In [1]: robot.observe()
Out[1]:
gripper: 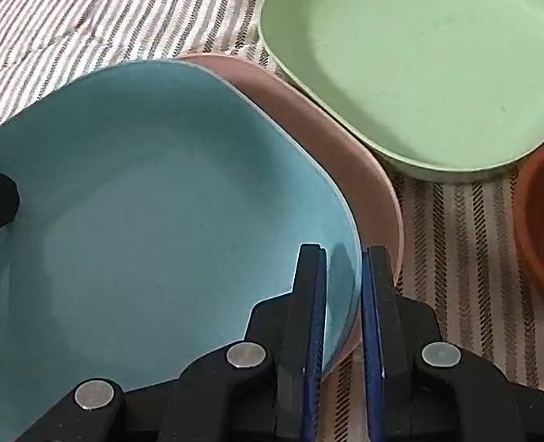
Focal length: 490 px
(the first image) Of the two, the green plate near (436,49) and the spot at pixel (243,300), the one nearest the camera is the spot at pixel (243,300).
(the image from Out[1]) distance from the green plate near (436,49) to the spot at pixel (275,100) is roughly 9.9 cm
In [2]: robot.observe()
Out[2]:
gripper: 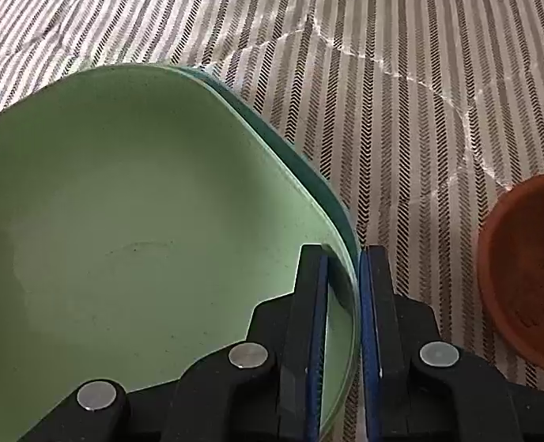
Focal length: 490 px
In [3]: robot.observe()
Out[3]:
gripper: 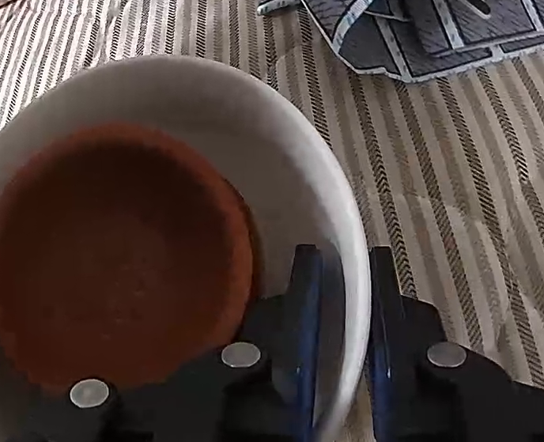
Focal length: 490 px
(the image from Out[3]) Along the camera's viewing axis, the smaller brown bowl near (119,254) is 12.9 cm out.
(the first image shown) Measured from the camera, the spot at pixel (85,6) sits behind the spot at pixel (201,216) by 11.9 cm.
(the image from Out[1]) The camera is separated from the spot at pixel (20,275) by 16.7 cm.
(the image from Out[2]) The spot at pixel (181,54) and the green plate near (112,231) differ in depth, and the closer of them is the green plate near (112,231).
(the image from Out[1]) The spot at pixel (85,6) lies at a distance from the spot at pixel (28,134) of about 15.8 cm.
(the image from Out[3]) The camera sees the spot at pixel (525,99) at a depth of 15.9 cm.
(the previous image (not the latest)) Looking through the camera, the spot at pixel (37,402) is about 15.3 cm away.
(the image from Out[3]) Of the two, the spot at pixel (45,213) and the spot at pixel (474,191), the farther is the spot at pixel (474,191).
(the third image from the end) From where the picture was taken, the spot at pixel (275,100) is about 16.8 cm away.
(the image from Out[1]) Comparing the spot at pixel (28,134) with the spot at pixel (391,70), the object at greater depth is the spot at pixel (391,70).
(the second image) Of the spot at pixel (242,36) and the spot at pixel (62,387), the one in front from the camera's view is the spot at pixel (62,387).
